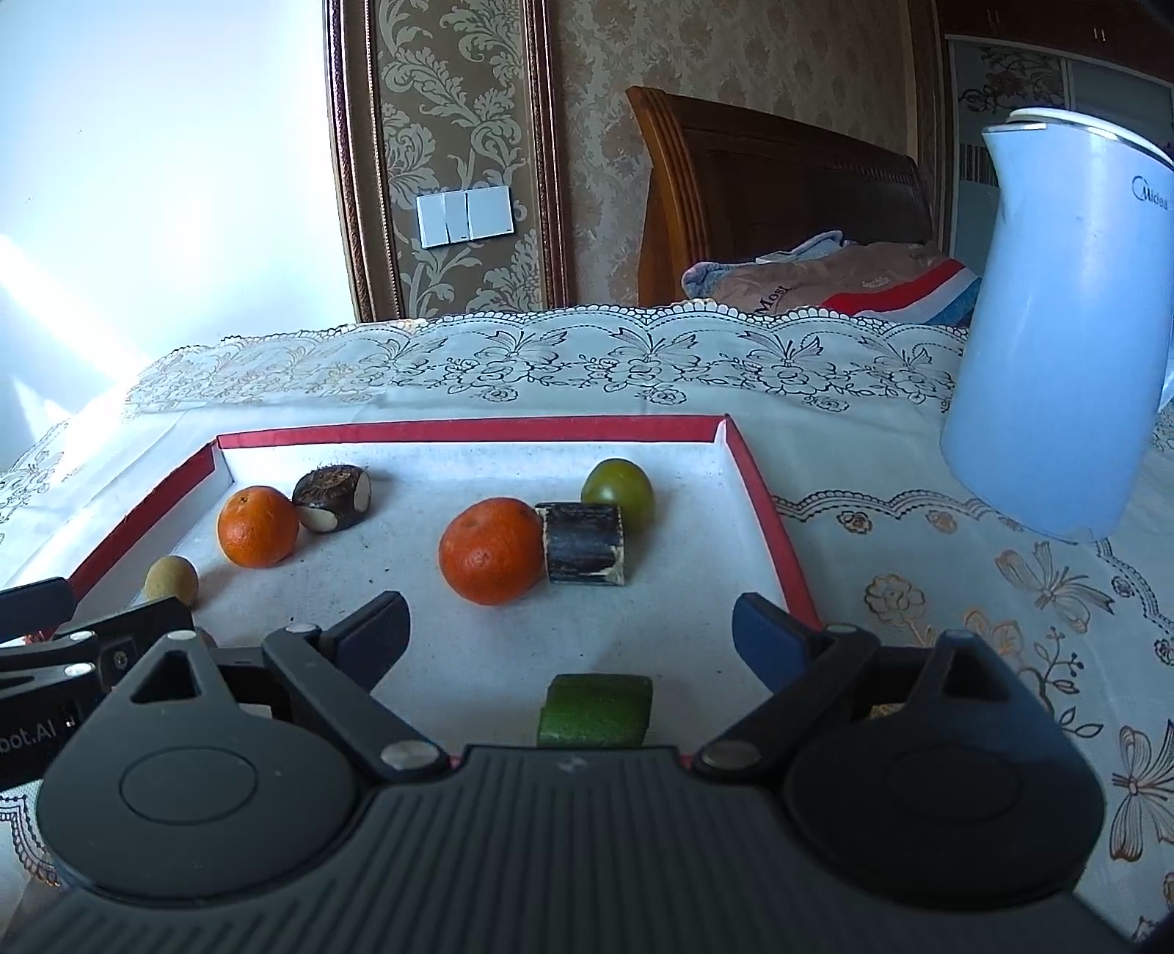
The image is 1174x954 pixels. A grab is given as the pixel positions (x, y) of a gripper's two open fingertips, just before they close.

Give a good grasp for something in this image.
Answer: [[434, 568], [637, 564]]

